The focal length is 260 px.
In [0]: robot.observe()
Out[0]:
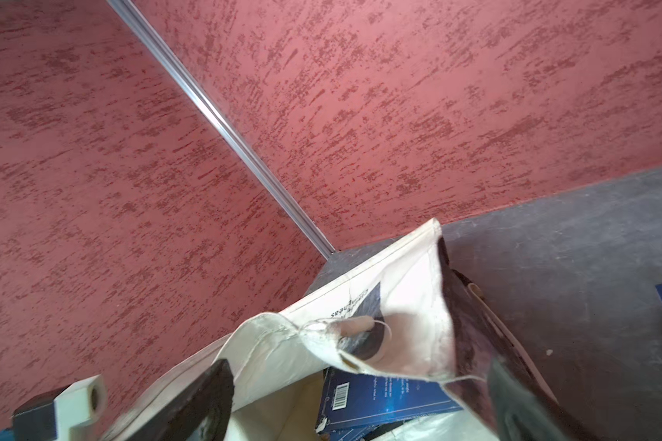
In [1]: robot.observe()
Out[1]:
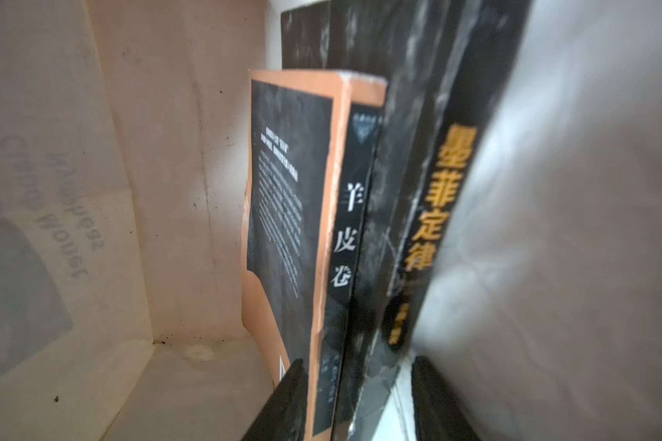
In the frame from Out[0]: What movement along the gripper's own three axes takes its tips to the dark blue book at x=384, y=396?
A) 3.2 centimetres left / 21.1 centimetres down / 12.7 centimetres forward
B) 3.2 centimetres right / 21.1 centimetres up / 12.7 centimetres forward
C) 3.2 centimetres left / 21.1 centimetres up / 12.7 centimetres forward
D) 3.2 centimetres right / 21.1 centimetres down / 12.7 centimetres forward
D) 3.2 centimetres right / 21.1 centimetres down / 12.7 centimetres forward
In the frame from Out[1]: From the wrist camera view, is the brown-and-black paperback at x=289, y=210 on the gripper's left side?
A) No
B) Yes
B) Yes
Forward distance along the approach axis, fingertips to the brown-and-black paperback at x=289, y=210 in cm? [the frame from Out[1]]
2.8 centimetres
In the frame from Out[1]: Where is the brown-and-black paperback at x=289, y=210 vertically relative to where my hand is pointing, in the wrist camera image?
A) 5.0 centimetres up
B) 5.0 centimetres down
A) 5.0 centimetres up
